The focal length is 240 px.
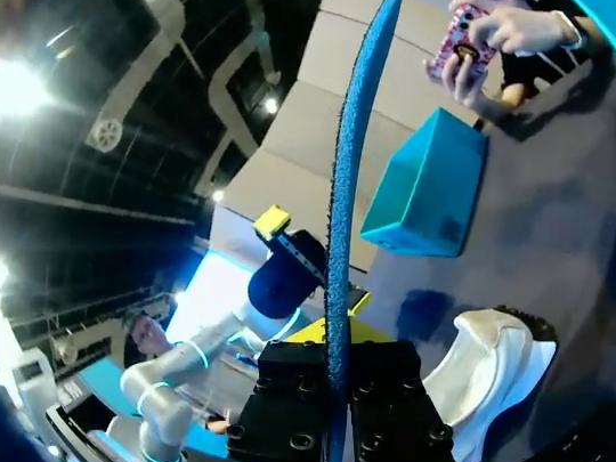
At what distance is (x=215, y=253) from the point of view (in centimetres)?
201.8

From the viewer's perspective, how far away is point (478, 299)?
29.2cm

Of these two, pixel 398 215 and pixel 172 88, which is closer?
pixel 398 215

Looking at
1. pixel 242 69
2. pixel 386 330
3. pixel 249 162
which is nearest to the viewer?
pixel 386 330

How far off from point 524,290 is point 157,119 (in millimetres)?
4666

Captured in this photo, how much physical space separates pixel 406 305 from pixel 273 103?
5.56m

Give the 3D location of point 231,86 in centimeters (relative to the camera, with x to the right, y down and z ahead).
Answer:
(-170.5, -297.8, 418.0)

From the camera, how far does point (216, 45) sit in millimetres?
3080

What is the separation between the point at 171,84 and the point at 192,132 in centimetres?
127.5

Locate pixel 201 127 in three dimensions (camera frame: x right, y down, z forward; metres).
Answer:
(-2.278, -2.115, 4.320)

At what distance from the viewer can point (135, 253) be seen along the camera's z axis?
13.881 ft

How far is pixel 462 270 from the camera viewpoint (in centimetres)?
36.5

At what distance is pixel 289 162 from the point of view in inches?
87.56

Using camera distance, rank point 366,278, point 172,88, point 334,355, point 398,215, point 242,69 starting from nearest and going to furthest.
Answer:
point 334,355, point 398,215, point 366,278, point 172,88, point 242,69

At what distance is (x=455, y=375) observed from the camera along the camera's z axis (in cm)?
19.5

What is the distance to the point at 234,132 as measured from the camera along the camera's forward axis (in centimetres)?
518.2

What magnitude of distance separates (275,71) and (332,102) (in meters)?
3.46

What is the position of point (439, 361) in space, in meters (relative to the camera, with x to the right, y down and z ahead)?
(0.209, 0.218, 0.309)

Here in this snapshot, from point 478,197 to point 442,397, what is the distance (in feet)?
1.26

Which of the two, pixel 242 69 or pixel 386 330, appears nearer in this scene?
pixel 386 330

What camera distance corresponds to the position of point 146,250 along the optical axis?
4.55m

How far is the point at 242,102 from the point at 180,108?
1.63m
